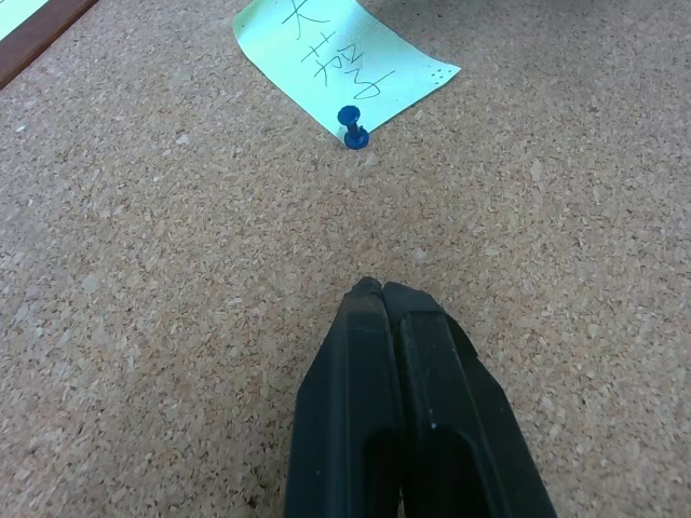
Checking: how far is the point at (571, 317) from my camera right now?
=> 10.2 cm.
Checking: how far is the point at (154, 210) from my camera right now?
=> 12.3 cm.
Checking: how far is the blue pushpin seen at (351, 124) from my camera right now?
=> 12.5 cm.
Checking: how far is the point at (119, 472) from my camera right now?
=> 8.9 cm.
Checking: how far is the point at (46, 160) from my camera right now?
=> 13.5 cm.
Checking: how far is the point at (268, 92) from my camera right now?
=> 14.7 cm.
